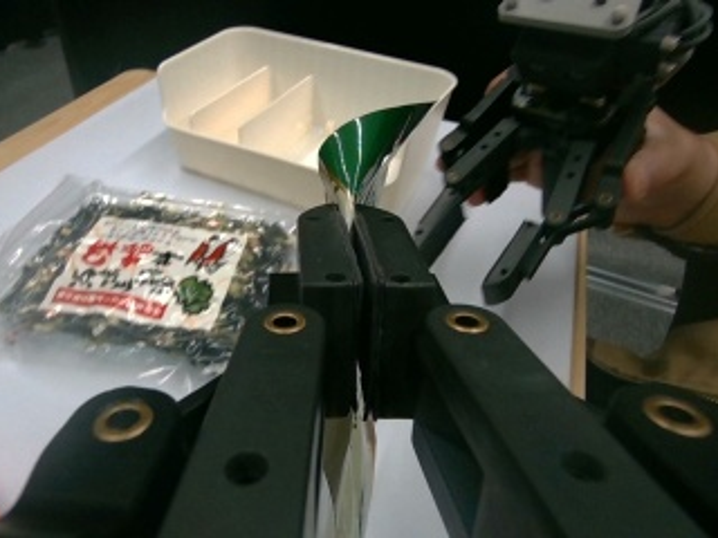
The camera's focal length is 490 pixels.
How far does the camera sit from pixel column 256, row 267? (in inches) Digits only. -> 13.8
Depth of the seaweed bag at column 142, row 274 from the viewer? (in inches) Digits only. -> 12.9
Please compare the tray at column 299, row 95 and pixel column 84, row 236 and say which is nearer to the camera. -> pixel column 84, row 236
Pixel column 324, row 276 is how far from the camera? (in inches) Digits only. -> 3.3
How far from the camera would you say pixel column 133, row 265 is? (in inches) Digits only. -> 13.1
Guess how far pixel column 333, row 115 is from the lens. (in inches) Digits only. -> 19.4
